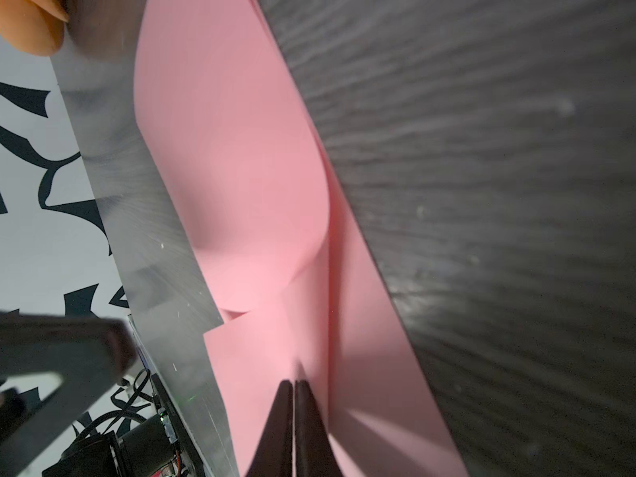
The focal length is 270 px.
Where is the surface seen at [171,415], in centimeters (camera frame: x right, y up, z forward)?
(-21.7, -24.5, 37.5)

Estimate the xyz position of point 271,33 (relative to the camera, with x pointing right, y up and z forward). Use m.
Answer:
(-0.011, 0.043, 0.059)

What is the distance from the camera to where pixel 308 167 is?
0.06 metres

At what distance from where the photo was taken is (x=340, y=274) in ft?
0.22

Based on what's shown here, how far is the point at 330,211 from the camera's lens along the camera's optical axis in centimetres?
6.3

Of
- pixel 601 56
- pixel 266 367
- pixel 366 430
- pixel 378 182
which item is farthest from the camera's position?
pixel 266 367

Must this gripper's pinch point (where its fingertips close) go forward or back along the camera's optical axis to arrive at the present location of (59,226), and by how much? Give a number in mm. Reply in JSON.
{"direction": "forward", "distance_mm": 391}

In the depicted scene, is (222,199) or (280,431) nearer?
(280,431)

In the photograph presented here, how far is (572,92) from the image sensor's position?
0.108 ft

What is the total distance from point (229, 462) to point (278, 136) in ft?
0.83

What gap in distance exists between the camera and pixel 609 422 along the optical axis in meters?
0.04

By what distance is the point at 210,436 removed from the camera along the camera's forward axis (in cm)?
24.5

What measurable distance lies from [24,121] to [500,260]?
0.70 metres

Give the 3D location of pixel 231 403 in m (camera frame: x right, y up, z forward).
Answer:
(-0.050, -0.089, 0.148)

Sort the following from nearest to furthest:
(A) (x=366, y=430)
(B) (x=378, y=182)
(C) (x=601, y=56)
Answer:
(C) (x=601, y=56)
(B) (x=378, y=182)
(A) (x=366, y=430)

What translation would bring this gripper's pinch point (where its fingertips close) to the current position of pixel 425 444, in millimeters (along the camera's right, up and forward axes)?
(33, 8, -31)

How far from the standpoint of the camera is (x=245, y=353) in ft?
0.40

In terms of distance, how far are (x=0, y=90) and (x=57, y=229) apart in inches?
9.08

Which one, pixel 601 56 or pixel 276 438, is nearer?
pixel 601 56

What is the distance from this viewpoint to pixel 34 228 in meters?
0.46

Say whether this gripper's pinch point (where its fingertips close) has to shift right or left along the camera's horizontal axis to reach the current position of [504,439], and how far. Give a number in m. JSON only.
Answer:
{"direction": "right", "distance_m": 0.041}

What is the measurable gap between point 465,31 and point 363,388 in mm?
73

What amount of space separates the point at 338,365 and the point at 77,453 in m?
0.46

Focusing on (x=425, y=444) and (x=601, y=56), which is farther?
(x=425, y=444)

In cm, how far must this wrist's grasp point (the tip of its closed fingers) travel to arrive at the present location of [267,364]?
1.9

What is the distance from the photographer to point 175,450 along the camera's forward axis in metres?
0.36

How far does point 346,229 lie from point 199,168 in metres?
0.07
